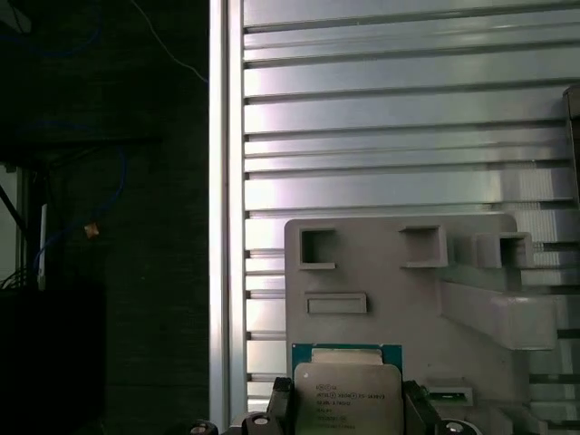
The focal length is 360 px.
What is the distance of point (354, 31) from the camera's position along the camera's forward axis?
36.4 centimetres

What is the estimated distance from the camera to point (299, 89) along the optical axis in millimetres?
367

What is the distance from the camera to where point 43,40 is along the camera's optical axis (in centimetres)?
137.8

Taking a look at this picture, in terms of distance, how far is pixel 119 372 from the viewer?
4.115ft

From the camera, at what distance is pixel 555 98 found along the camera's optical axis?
1.124ft

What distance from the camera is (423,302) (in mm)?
336

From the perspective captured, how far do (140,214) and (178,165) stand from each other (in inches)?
8.80

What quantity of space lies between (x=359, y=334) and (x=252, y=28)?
0.33 metres

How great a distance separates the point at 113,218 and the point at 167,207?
0.670 feet

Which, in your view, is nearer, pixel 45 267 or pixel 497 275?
pixel 497 275

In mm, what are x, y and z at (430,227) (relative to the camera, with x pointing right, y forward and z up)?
(123, 312, -4)

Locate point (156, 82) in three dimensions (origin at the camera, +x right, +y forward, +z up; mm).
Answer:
(-495, 1331, 522)

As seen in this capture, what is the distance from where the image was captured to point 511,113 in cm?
34.6

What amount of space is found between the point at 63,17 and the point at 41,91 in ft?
0.99

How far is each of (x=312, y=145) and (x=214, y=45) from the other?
0.15 m

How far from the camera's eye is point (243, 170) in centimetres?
37.0

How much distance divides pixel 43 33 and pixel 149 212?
839 mm

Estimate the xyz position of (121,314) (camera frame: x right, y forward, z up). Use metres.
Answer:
(-0.594, 1.268, -0.324)

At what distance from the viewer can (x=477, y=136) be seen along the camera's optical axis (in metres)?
0.35

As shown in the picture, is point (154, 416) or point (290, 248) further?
point (154, 416)

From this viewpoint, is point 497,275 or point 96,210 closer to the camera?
point 497,275
